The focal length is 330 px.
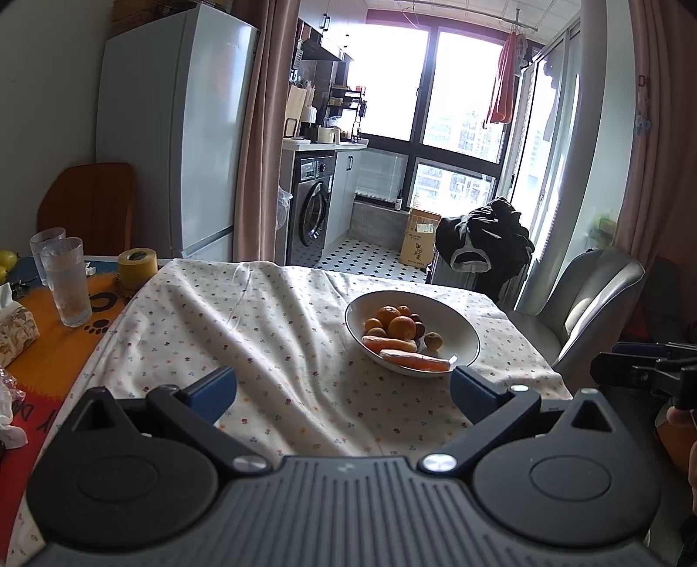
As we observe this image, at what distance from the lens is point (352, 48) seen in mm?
2095

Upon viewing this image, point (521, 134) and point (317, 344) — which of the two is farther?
point (521, 134)

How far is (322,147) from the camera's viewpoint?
1864 millimetres

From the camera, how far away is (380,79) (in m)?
2.519

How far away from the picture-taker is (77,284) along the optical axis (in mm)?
367

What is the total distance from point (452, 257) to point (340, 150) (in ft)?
4.351

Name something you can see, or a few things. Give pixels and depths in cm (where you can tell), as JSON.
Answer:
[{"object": "fridge", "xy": [174, 130], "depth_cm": 83.5}, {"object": "flowered tablecloth", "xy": [261, 322], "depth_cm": 47.9}, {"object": "yellow tape roll", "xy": [137, 267], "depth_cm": 49.0}, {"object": "grey chair", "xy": [579, 305], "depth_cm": 104.4}, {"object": "white bowl", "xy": [451, 329], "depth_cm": 50.2}, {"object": "tissue box", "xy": [15, 327]}]

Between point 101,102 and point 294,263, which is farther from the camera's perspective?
point 294,263

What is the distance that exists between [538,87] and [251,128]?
78.69 inches

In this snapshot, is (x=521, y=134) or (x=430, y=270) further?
(x=521, y=134)

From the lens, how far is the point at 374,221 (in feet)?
9.710

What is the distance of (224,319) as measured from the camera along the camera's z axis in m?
0.466

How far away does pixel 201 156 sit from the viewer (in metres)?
0.966

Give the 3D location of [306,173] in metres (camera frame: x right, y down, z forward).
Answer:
(-0.214, -0.677, 1.773)

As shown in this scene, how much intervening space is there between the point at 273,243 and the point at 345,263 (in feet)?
3.478

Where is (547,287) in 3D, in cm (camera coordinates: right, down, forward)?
(92.7, -1.8, 126.7)

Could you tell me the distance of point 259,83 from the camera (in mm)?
1068

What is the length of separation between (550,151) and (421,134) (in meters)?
1.493
